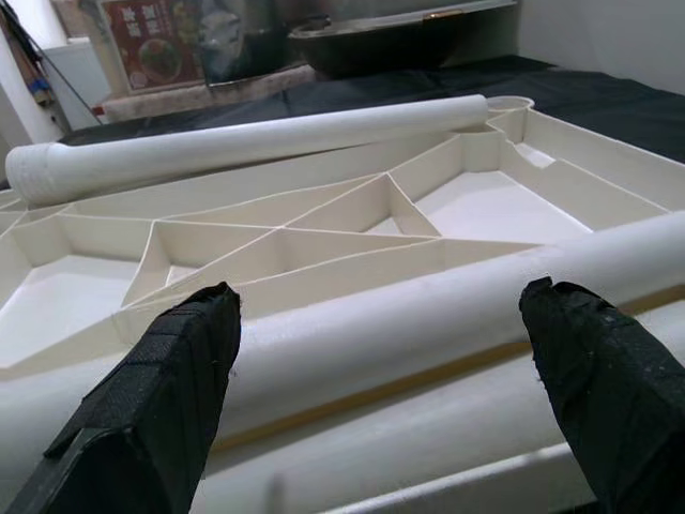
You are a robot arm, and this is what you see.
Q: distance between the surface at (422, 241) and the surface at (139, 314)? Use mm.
136
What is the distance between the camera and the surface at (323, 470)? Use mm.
120
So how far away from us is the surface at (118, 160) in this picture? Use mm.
358
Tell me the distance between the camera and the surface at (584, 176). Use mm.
290
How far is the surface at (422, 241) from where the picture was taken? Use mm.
208
